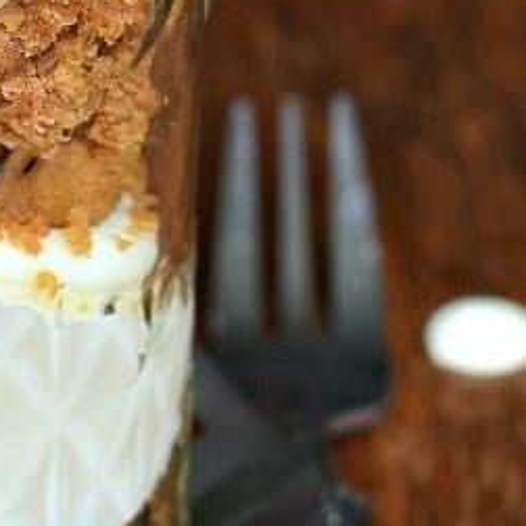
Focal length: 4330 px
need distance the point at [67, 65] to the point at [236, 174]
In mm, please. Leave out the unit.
122
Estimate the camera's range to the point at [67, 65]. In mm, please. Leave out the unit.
413
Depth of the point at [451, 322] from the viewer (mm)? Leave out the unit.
515
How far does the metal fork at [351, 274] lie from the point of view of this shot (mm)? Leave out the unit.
516
